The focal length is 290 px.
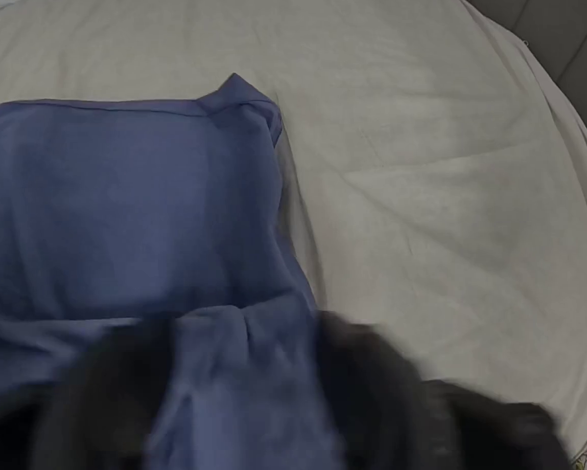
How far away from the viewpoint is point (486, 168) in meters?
0.257

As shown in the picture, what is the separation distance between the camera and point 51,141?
197mm

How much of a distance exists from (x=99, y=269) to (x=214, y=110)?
0.162 m

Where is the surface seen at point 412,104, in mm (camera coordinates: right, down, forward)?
(133, -134, 277)

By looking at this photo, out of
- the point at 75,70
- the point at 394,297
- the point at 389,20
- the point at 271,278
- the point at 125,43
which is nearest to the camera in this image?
the point at 271,278

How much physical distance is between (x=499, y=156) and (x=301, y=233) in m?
0.246

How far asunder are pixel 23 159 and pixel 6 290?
126 mm

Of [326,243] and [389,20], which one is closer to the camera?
[326,243]

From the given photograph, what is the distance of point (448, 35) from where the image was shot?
14.42 inches

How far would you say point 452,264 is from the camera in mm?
216

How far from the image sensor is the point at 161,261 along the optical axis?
0.183 meters

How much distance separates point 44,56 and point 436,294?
54.4 cm

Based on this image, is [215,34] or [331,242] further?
[215,34]

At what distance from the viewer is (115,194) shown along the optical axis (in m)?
0.194

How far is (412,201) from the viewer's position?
0.232m

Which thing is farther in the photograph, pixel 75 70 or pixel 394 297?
pixel 75 70

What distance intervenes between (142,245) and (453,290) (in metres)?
0.236

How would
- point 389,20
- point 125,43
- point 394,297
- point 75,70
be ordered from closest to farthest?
point 394,297 → point 75,70 → point 125,43 → point 389,20

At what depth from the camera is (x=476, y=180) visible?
0.819 feet

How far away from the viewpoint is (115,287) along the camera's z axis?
169mm

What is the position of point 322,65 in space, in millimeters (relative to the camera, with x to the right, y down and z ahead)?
(37, -186, 285)

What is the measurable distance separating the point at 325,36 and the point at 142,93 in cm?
24.2

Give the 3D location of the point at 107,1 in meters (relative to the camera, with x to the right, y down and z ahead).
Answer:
(-0.331, -0.419, 0.330)
